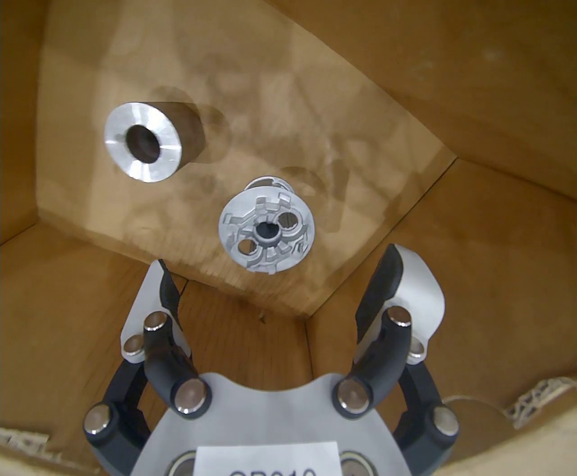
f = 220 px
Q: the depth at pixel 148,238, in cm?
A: 19.9 centimeters
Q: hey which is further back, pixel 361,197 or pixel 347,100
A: pixel 361,197
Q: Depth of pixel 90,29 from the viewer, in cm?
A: 12.0 centimeters
